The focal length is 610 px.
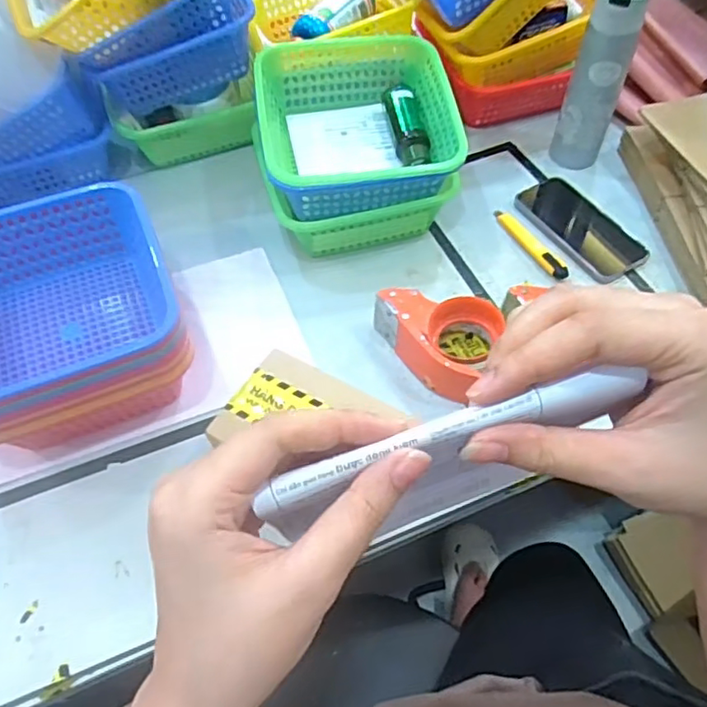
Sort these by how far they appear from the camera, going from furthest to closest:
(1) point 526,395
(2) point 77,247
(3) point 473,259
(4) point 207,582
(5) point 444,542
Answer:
(5) point 444,542 > (3) point 473,259 > (2) point 77,247 > (1) point 526,395 > (4) point 207,582

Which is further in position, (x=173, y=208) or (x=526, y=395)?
(x=173, y=208)

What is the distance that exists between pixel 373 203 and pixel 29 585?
1.673ft

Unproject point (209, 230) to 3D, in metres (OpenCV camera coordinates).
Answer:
(-0.187, -0.160, 0.787)

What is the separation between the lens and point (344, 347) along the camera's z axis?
680 millimetres

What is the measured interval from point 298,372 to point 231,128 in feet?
1.444

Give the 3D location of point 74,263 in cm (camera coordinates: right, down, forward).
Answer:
(-30.1, -9.7, 65.5)

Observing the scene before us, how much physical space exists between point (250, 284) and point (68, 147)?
301mm

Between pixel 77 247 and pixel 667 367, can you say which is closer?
pixel 667 367

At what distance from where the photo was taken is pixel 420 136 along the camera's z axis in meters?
0.725

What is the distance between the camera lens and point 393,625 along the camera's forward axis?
2.012 ft

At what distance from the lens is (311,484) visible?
207 millimetres

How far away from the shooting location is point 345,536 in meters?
0.199

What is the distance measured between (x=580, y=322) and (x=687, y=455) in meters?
0.062

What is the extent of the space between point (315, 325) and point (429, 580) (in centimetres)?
75.4

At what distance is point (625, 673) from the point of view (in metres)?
0.403

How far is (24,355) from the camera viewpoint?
59.2 centimetres

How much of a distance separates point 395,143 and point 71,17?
1.258 ft

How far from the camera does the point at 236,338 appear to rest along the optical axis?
68.5 cm

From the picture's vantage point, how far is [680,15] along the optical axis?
0.863 meters

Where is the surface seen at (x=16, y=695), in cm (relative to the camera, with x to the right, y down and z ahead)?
(-27.6, 28.0, 49.6)

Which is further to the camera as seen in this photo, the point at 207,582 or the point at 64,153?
the point at 64,153

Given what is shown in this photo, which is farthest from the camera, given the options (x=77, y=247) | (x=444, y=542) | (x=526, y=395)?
(x=444, y=542)
